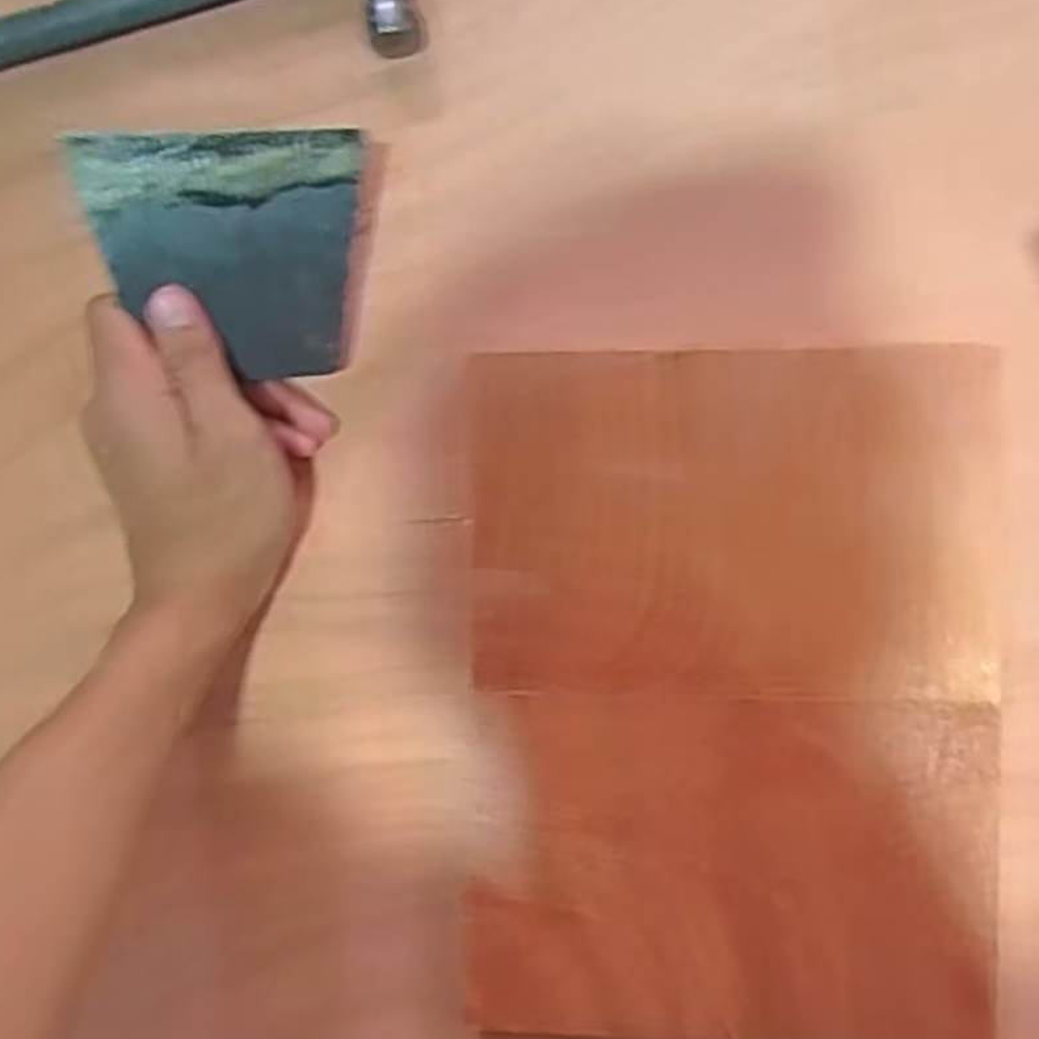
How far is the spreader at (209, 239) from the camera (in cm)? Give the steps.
Opposite edges: (66, 171), (382, 171)
True size ≈ 12.5 cm
Size in the image = 382 − 66 = 316 px
Focal length ≈ 980 px
Depth = focal length × true size ÷ size in the image = 980 × 12.5 ÷ 316 = 38.8 cm
